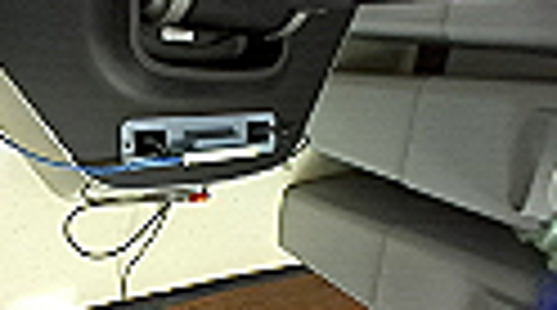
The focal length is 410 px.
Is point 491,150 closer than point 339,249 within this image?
Yes

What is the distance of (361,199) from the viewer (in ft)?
3.461

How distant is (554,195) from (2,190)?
0.882 m

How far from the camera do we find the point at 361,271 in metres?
0.954

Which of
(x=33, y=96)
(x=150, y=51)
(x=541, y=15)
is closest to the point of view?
(x=33, y=96)

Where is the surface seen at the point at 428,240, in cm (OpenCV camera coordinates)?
(30.2, 17.4, 84.8)

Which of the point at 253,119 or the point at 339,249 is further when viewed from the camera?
the point at 339,249

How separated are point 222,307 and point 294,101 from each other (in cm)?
69.5

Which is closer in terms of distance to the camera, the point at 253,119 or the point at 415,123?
the point at 253,119

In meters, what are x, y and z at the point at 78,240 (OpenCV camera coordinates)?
(-0.390, 0.167, 0.757)

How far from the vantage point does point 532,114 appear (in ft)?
2.248

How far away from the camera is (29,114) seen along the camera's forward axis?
373 millimetres

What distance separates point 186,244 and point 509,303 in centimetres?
65.9

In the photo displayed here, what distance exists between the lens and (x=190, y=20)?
401 millimetres

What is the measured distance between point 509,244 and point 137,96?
740mm

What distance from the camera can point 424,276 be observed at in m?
0.833

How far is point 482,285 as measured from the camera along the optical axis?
29.61 inches

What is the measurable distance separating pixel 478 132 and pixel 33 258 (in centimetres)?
83.6

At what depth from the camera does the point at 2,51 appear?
0.342 meters

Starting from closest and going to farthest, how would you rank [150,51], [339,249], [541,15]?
[150,51] < [541,15] < [339,249]

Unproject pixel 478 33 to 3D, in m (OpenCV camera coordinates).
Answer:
(0.360, -0.219, 0.788)

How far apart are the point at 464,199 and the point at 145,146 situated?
60.4 cm

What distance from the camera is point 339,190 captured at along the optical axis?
1.125m
